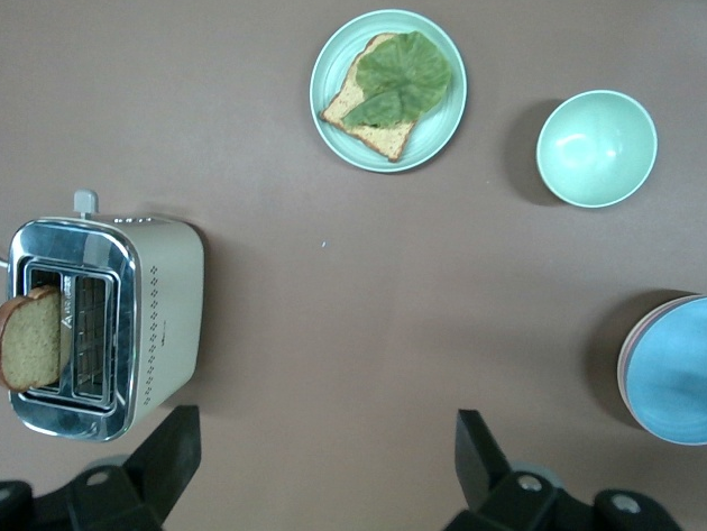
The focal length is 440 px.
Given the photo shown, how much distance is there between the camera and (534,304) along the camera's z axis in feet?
1.931

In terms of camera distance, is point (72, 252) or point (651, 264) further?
point (651, 264)

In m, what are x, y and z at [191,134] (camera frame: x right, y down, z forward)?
(-0.227, -0.184, 0.608)

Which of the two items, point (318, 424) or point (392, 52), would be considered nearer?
point (392, 52)

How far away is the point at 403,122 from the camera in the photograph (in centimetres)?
55.6

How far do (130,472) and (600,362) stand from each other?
2.048 ft

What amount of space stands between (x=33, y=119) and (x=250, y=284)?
39.6cm

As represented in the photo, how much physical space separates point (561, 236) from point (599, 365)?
0.187 meters

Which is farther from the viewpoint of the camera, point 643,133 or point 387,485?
point 387,485

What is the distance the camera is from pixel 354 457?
2.115ft

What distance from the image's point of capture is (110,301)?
46.5 centimetres

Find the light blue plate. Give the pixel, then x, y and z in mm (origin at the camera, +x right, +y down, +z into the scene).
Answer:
(680, 371), at (424, 137, 556)

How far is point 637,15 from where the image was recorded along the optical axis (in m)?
0.532

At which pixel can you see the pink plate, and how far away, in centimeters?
[623,371], 54.6 centimeters

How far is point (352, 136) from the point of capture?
0.571 m

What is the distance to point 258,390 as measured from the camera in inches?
25.49

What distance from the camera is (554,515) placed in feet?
0.316

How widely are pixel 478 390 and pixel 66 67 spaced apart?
2.426 feet

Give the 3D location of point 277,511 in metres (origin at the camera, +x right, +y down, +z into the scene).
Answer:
(-0.118, 0.382, 0.670)
